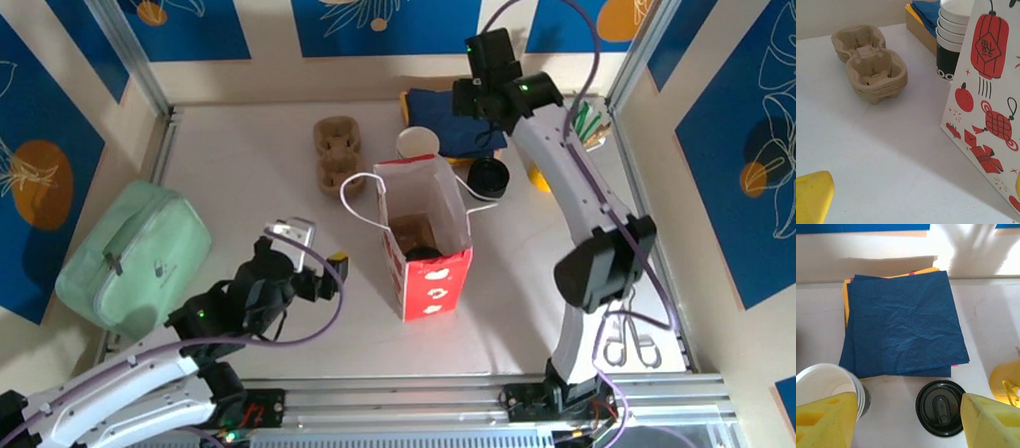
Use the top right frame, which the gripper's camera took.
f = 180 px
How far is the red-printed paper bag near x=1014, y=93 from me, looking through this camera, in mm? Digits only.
170
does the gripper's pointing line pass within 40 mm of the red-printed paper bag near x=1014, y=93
No.
